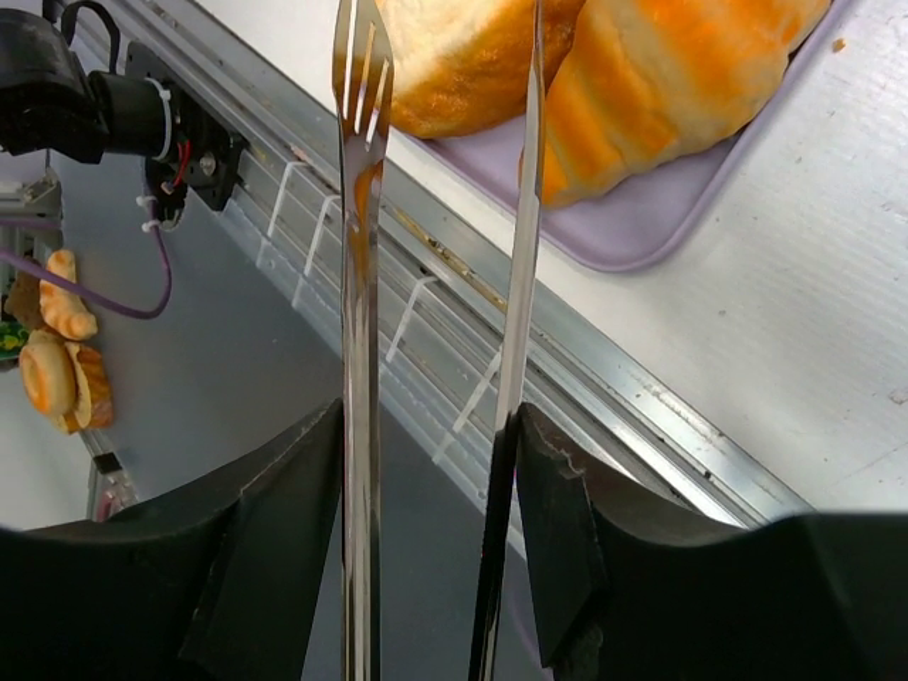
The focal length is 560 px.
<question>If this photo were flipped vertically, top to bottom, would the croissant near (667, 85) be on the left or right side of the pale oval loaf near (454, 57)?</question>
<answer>right</answer>
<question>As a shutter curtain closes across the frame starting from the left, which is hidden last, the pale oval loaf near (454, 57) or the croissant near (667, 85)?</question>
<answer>the croissant</answer>
